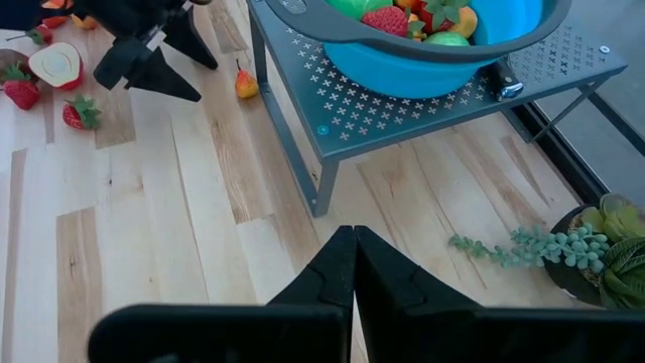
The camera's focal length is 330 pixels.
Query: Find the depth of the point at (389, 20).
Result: In this image, the depth of the point at (389, 20) is roughly 24.4 cm.
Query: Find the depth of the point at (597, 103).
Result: In this image, the depth of the point at (597, 103) is roughly 166.4 cm.
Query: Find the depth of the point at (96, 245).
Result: In this image, the depth of the point at (96, 245) is roughly 33.5 cm.
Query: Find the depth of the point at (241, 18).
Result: In this image, the depth of the point at (241, 18) is roughly 51.3 cm.
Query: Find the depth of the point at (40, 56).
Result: In this image, the depth of the point at (40, 56) is roughly 40.5 cm.
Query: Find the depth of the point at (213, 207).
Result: In this image, the depth of the point at (213, 207) is roughly 36.4 cm.
